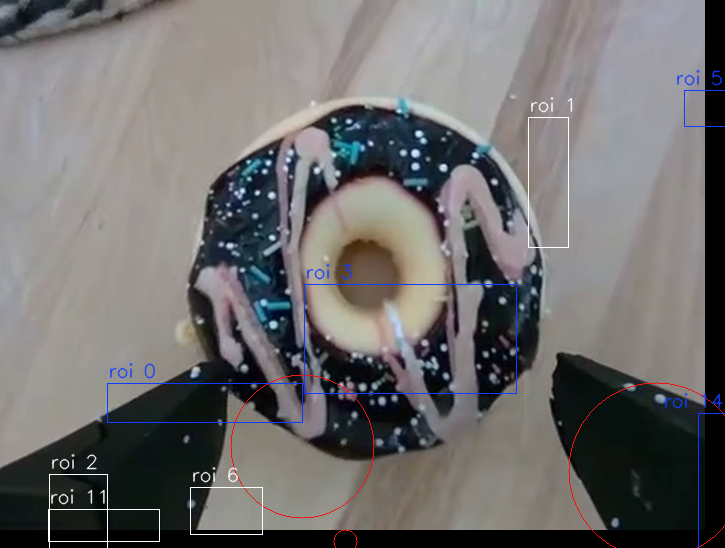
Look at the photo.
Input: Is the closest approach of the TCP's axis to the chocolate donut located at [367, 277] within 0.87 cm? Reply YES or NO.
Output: NO
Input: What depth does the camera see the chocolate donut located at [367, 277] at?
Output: 10.9 cm
